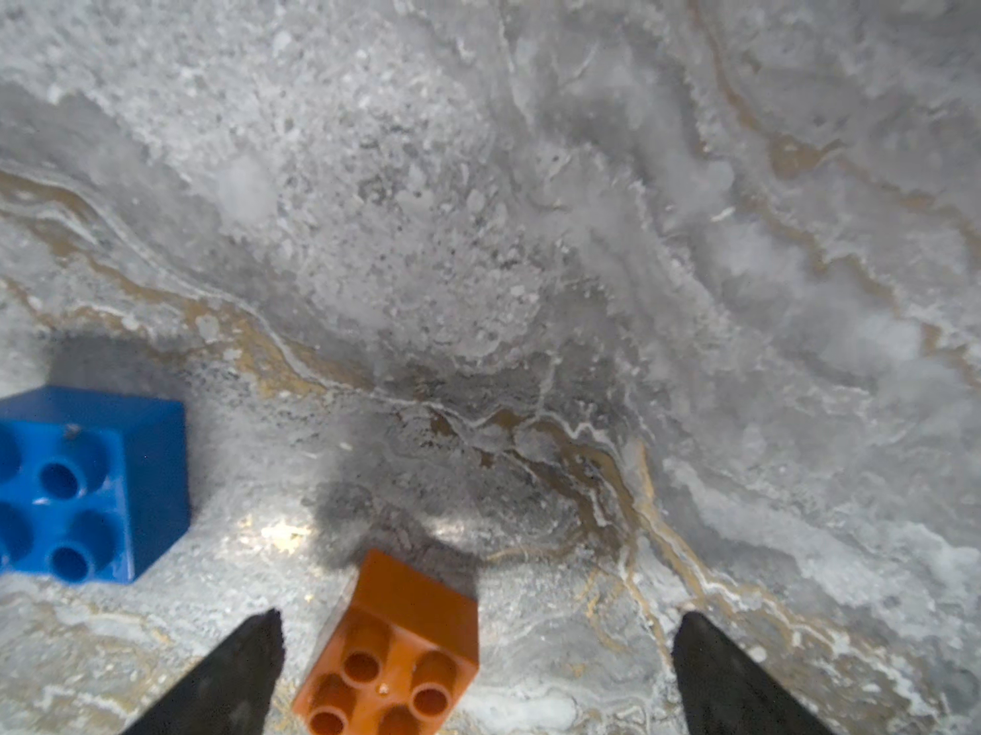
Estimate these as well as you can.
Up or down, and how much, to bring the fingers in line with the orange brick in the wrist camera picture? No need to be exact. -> 5 millimetres down.
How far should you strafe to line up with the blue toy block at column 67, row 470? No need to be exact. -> 80 millimetres to the left.
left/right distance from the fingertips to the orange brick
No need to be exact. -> 18 millimetres to the left.
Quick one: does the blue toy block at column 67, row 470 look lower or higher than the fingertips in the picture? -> Higher.
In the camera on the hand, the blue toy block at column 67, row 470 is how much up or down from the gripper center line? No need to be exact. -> 36 millimetres up.
